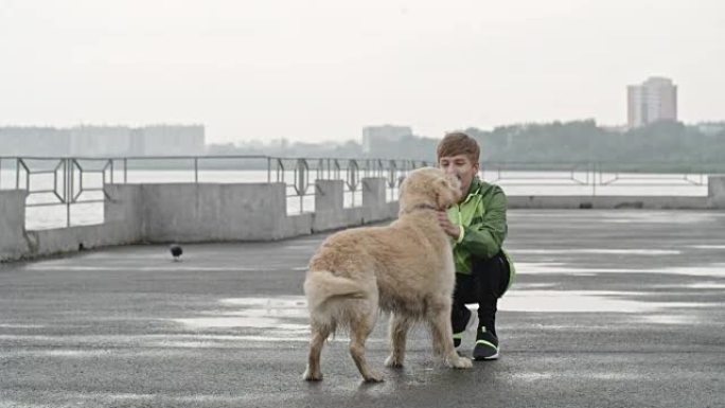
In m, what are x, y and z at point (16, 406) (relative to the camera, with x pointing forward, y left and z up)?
(7.22, 1.79, -1.05)

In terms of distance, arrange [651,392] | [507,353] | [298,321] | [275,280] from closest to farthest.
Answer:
[651,392], [507,353], [298,321], [275,280]

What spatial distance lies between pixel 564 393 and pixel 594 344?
80.8 inches

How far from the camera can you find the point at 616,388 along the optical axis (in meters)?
7.68

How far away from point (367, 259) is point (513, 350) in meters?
1.80

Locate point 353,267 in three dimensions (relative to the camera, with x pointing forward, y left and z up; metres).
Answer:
(7.80, 0.05, -0.36)

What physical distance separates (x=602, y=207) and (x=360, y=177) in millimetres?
10201

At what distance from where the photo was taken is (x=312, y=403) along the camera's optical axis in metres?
7.26

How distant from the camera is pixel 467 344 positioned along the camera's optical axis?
963 cm

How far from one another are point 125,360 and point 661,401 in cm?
344

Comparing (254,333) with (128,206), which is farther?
(128,206)

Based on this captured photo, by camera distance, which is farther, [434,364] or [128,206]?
[128,206]

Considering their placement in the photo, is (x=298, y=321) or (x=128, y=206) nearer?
(x=298, y=321)

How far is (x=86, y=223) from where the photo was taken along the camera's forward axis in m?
21.5

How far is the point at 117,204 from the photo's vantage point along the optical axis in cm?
2189

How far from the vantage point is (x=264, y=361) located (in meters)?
8.72

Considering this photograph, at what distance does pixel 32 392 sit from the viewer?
301 inches

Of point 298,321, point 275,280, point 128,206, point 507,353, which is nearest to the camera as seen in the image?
point 507,353

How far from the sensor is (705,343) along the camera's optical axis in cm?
951

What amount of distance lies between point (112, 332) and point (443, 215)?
10.3 feet

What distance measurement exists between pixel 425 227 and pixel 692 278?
7.52 metres

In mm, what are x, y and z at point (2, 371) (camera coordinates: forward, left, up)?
(8391, 2165, -1007)

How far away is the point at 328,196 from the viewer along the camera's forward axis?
27.0 metres
